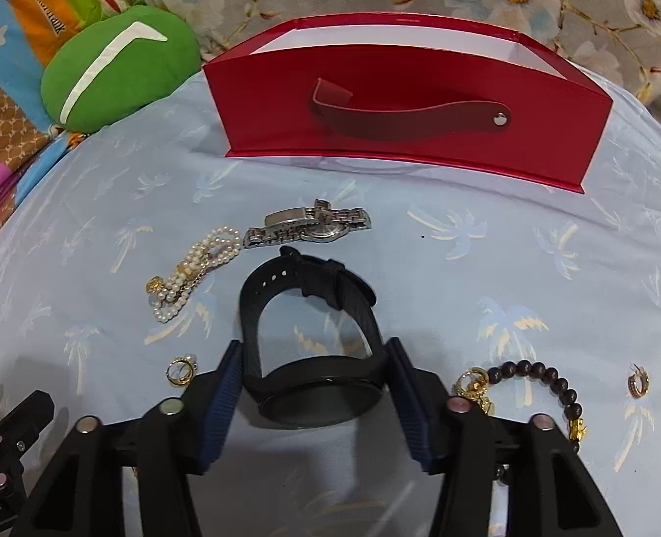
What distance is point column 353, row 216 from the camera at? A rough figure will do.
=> Point column 353, row 216 sits about 180 millimetres away.
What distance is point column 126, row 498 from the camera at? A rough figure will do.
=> Point column 126, row 498 sits about 91 millimetres away.
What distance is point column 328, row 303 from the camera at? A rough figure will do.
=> Point column 328, row 303 sits about 150 millimetres away.
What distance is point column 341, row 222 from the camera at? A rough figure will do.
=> Point column 341, row 222 sits about 179 millimetres away.
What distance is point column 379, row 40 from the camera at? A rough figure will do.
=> Point column 379, row 40 sits about 328 millimetres away.
